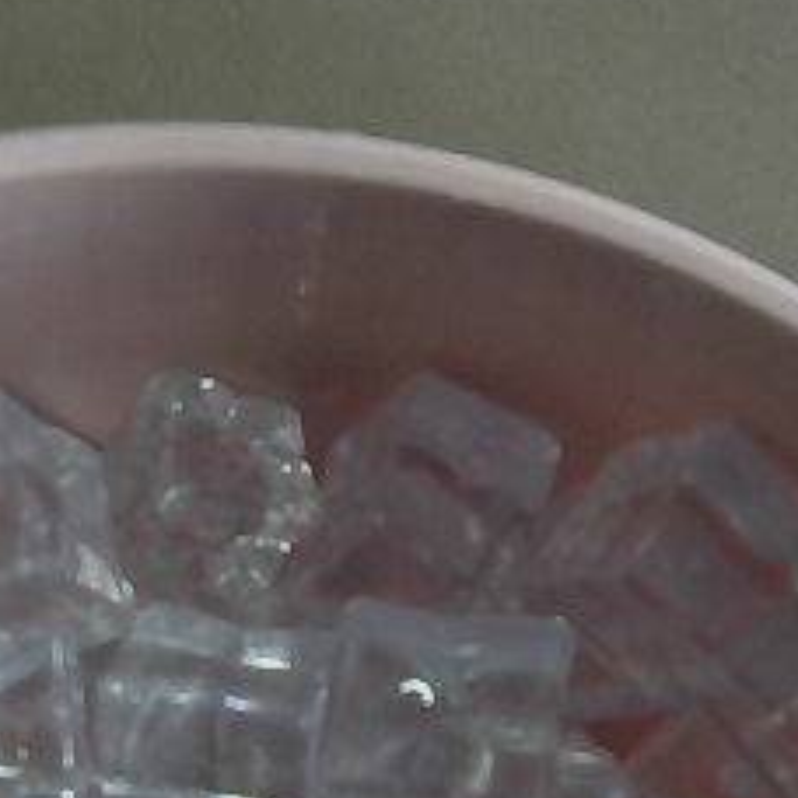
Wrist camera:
| required jaw opening for the ice at 211,481 | 2.4 cm |
